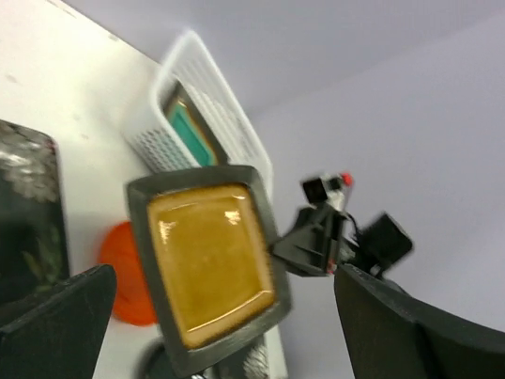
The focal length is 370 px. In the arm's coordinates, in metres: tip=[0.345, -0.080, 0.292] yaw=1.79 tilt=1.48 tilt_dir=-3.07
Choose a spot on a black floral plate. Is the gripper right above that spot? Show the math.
Black floral plate: at (1, 242)
Going straight down, the gripper lands: left of the image
Gap right in the image ~ 0.038 m
Gap up in the image ~ 0.106 m
Image right, in the arm's axes = (cos(yaw), sin(yaw)) = (cos(1.79), sin(1.79)) = (-0.217, 0.976)
Image up, in the arm's axes = (-sin(yaw), cos(yaw)) = (-0.976, -0.217)
Move = gap right * image right + gap up * image up = 0.038 * (-0.217, 0.976) + 0.106 * (-0.976, -0.217) = (-0.112, 0.014) m
Target = tip + move = (0.345, -0.080) + (-0.112, 0.014) = (0.233, -0.066) m
Distance to move = sqrt((-0.112)**2 + 0.014**2) = 0.113 m
Lined up (within 0.02 m)? 0.113 >= 0.02, so no
